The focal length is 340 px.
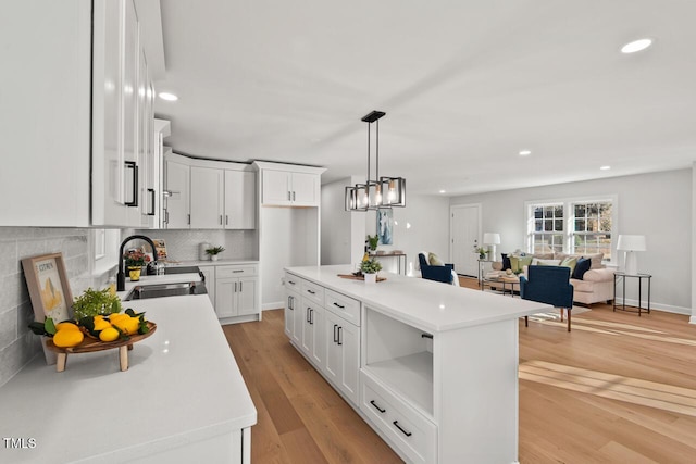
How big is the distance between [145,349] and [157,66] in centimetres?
167

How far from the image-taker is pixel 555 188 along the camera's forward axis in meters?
7.43

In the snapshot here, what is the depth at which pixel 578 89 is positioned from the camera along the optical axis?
2484 mm

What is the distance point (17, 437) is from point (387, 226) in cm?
845

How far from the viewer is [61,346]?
979 mm

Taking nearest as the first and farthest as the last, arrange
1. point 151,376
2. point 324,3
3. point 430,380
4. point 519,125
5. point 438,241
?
point 151,376 < point 324,3 < point 430,380 < point 519,125 < point 438,241

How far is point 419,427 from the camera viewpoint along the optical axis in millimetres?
1799

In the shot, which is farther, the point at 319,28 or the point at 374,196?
the point at 374,196

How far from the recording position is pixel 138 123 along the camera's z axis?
1.22 meters

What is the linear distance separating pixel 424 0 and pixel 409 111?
144cm

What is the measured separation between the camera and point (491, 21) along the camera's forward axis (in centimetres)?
169

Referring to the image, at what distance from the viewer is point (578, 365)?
3375mm

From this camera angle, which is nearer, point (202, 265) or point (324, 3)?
point (324, 3)

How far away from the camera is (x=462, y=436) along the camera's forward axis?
176 cm

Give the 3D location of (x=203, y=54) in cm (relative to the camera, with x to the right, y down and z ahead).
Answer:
(-87, -107, 204)

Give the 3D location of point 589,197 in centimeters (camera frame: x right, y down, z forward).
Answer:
(488, -70, 680)

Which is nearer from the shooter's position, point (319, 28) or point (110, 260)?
point (319, 28)

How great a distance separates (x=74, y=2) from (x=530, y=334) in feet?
16.5

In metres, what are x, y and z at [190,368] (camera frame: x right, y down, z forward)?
(-0.51, 0.44, 1.09)

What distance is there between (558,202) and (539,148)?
3.86m

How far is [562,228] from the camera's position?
734cm

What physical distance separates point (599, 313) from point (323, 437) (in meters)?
5.44

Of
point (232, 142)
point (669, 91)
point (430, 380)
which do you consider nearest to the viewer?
point (430, 380)
